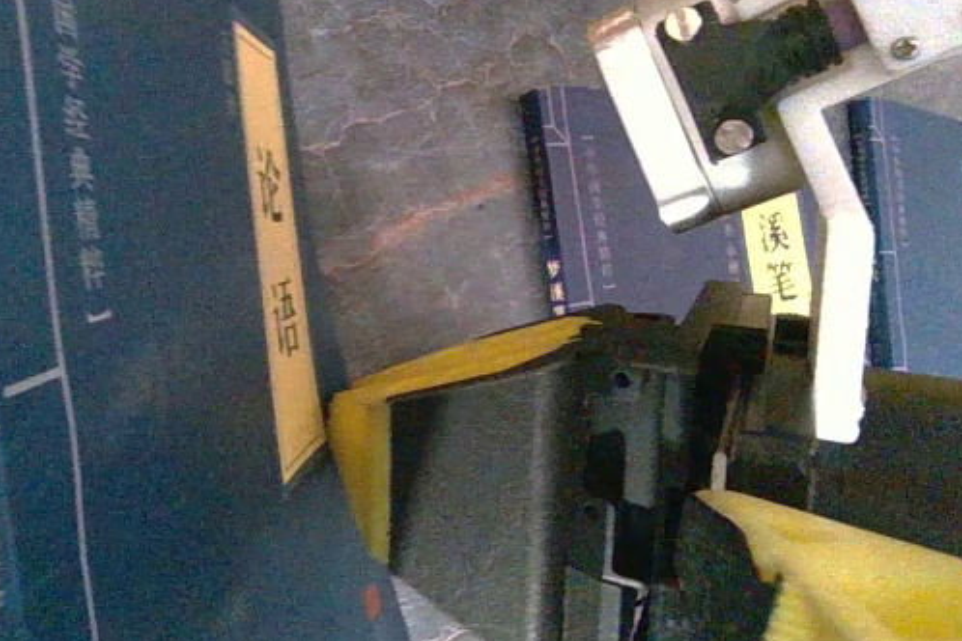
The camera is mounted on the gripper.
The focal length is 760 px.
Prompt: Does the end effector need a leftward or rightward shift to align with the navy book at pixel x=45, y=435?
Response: left

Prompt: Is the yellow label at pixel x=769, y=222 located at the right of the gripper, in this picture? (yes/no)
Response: Yes.

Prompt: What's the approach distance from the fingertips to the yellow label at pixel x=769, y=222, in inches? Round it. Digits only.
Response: 7

